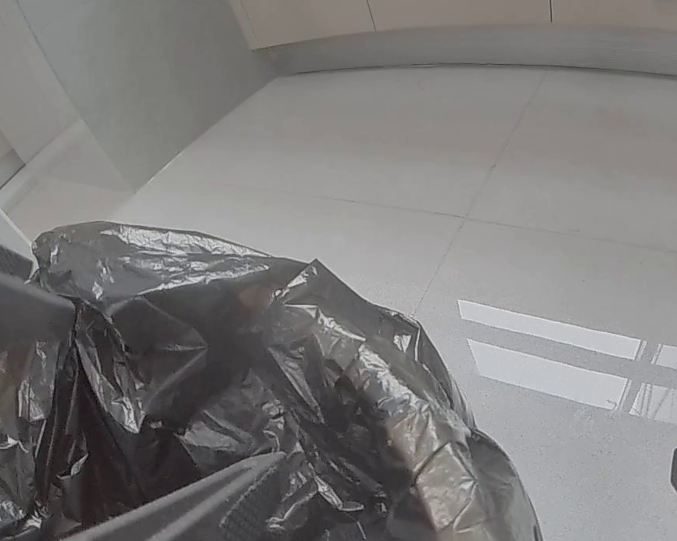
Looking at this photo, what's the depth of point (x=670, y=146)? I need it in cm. 42.0cm
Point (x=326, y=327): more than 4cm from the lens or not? yep
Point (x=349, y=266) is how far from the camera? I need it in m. 0.503m
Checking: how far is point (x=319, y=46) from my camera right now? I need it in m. 0.971m
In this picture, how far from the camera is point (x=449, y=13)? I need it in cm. 66.8cm
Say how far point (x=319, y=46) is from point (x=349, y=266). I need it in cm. 73.2cm
